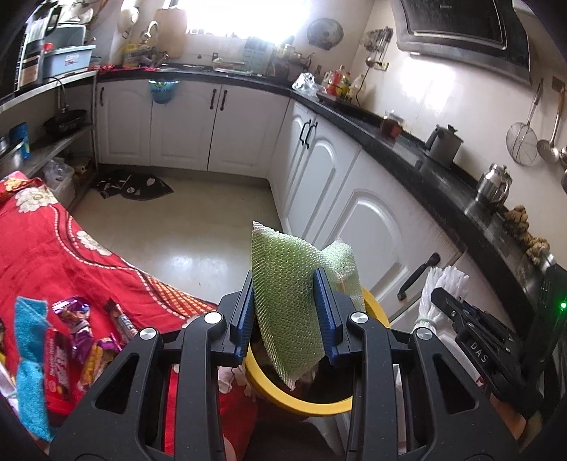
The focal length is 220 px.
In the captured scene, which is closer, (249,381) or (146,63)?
(249,381)

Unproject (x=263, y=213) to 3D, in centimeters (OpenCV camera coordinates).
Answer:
(-12.6, -7.6, 135.2)

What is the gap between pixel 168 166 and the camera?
4.188 ft

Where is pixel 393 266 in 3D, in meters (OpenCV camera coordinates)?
(0.231, 0.084, 0.414)

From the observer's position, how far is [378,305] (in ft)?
1.205

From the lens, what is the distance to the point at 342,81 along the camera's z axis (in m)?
1.247

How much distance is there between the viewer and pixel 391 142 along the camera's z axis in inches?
20.52

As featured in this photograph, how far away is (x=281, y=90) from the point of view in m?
1.103

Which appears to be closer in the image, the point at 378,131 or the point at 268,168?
the point at 378,131

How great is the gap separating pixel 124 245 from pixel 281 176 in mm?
921

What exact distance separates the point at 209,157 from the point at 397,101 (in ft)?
4.083

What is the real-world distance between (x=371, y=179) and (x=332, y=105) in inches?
20.03

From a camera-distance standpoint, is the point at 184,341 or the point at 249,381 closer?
the point at 184,341

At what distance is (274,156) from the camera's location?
1356 mm

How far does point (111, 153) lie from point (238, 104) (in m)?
0.925

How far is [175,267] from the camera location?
0.884 meters

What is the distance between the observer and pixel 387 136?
0.622 m

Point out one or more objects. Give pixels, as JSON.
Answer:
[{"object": "red cloth", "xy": [53, 255]}]
